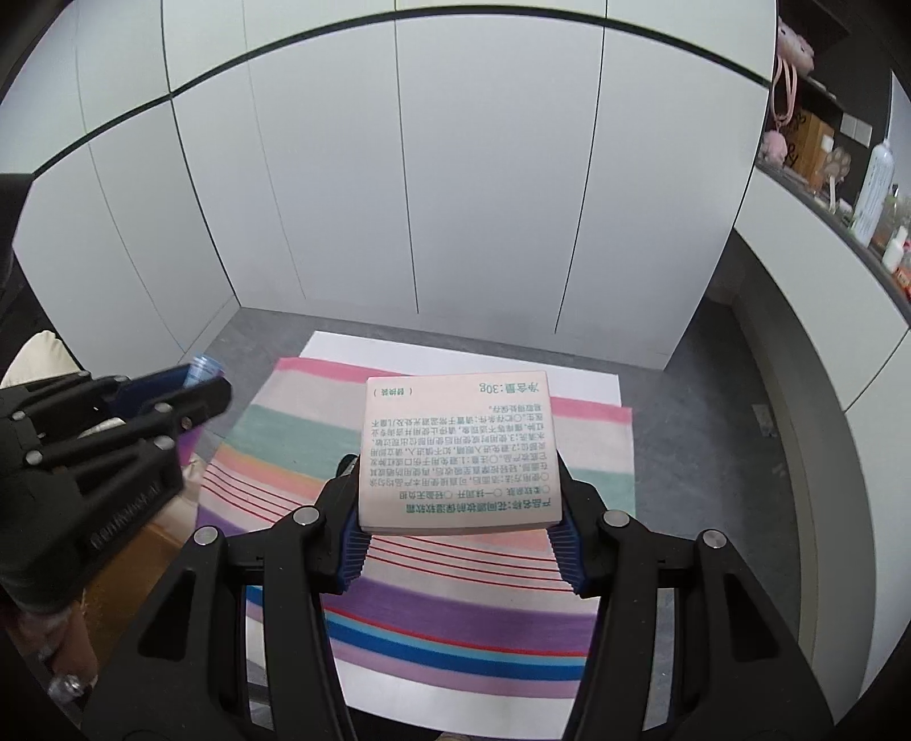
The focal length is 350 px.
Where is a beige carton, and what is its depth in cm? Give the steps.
Pixel: (459, 451)
Endpoints: (361, 457), (556, 450)
Span in pixels = sqrt((556 - 361)^2 + (457 - 450)^2) = 195 px
Real span ≈ 5.0 cm
Distance from the camera = focal length * real span / span in pixels = 350 * 5.0 / 195 = 9.0 cm
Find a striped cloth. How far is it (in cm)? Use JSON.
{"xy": [274, 451], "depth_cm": 45.3}
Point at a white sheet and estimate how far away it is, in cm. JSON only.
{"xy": [593, 382], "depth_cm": 53.6}
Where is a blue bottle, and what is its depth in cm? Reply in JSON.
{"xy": [202, 368], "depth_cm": 14.0}
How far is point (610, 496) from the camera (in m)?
0.41
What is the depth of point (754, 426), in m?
0.94
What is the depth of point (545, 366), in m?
0.56
